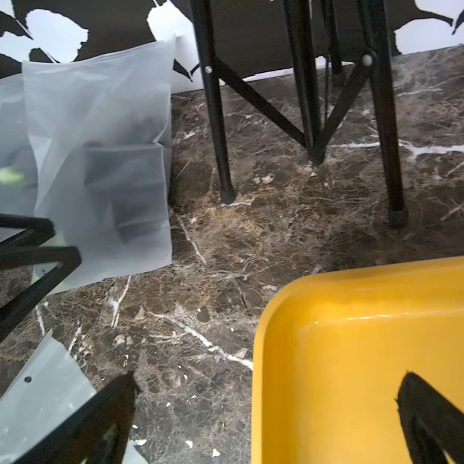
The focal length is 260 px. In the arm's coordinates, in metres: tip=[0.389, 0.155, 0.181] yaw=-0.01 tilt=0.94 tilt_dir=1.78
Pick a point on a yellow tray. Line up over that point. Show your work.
Yellow tray: at (354, 327)
Going straight down, the gripper lands at: (313, 378)
Offset right in the image ≈ 0.041 m
Offset up in the image ≈ 0.039 m
Image right, in the arm's axes = (cos(yaw), sin(yaw)) = (cos(-0.01), sin(-0.01)) = (1.000, -0.010)
Image up, in the arm's axes = (-sin(yaw), cos(yaw)) = (0.010, 1.000)
Move = offset right × image right + offset up × image up = 0.041 × (1.000, -0.010) + 0.039 × (0.010, 1.000) = (0.041, 0.039) m
Goal = tip + move = (0.389, 0.155) + (0.041, 0.039) = (0.430, 0.194) m
Length of the move = √(0.041² + 0.039²) = 0.057 m
Lined up already (within 0.02 m)? 0.057 ≥ 0.02, so no
